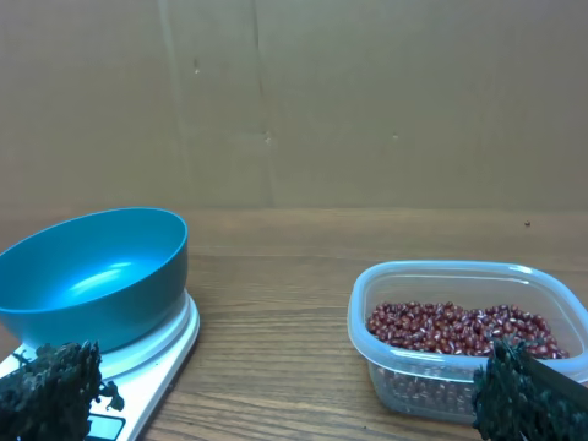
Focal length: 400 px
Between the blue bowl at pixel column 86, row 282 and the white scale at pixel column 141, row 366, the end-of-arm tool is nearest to the white scale.
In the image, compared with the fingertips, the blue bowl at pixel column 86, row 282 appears higher.
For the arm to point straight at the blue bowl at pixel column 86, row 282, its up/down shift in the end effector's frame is 15.2 cm down.
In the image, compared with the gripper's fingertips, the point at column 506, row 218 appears higher.
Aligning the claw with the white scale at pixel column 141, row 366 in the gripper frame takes 12.3 cm to the left and 16.8 cm down.
